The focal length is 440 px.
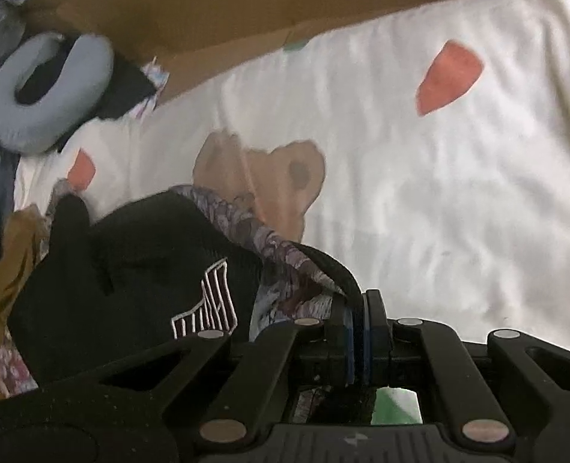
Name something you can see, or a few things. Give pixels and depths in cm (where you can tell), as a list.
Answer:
- black garment (134,269)
- cream blanket (513,173): 28.6 cm

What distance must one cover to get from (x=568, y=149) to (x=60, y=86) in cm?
75.8

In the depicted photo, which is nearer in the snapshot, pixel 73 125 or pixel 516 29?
pixel 516 29

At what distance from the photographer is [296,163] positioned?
430 mm

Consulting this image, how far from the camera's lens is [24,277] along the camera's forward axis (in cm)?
62.6

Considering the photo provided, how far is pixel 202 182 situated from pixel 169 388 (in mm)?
455

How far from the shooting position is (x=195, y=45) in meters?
0.723

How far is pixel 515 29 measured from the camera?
31.7 cm

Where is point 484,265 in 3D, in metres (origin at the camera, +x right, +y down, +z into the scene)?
(0.132, 0.024, 0.279)

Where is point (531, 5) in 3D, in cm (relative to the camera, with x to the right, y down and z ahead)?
(20.8, -19.6, 30.8)

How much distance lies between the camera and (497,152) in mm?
300

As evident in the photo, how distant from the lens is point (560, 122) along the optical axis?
10.70 inches

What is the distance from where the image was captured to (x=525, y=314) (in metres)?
0.247

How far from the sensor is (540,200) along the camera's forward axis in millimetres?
266

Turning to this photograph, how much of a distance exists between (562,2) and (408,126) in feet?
0.566

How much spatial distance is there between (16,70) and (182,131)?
47.8 centimetres

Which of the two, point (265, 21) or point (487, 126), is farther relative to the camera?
point (265, 21)

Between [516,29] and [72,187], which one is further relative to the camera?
[72,187]
